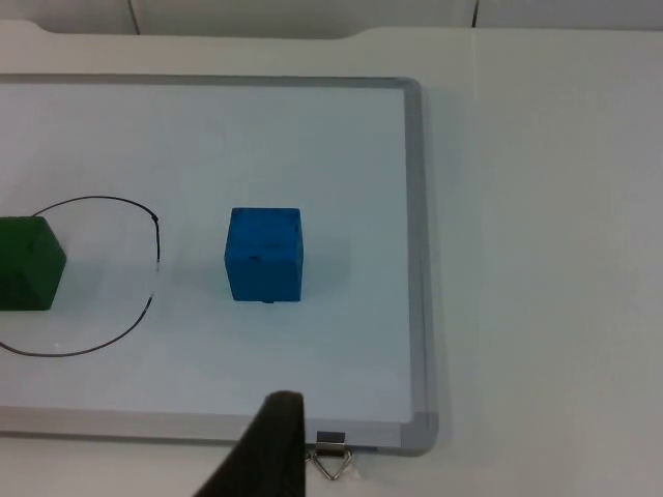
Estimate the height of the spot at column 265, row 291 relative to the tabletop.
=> 0.9 inches
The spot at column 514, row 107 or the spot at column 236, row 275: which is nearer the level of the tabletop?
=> the spot at column 514, row 107
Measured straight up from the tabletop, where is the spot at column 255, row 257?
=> 2.3 inches
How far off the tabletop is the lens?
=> 14.8 inches
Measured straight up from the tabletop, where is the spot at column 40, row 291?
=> 1.0 inches
